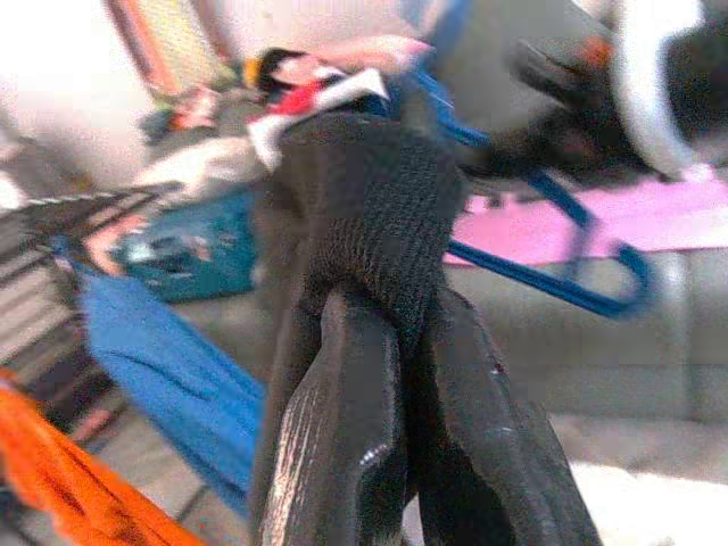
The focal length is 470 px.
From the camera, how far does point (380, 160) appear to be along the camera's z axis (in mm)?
87

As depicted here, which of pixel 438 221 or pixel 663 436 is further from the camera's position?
pixel 663 436

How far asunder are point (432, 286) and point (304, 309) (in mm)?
35

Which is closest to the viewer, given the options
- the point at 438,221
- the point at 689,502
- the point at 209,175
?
the point at 438,221

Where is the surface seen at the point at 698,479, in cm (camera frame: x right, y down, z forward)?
(59.9, 36.9, 82.9)

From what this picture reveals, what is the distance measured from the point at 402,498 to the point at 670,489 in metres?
1.008

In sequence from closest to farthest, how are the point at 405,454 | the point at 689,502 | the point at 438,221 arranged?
the point at 405,454, the point at 438,221, the point at 689,502

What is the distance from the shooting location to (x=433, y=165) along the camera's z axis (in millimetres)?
85

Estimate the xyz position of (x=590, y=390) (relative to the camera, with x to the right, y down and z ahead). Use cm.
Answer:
(43.3, 22.5, 88.8)

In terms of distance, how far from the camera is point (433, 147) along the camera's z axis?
0.087 m

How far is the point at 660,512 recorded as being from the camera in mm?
808

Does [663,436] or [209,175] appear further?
[209,175]

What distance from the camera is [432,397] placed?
6.2cm

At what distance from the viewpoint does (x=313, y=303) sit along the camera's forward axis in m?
0.096

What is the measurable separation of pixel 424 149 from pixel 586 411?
39.53 inches

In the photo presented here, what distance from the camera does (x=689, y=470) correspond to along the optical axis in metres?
0.844

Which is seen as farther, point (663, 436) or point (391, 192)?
point (663, 436)

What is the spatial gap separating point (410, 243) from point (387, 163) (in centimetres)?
1.8

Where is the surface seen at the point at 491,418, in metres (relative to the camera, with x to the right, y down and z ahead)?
(0.016, 0.018, 0.058)

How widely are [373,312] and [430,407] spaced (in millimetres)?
17

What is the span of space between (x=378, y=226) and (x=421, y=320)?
18mm

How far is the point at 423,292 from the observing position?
0.074m

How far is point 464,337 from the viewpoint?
6.8 cm
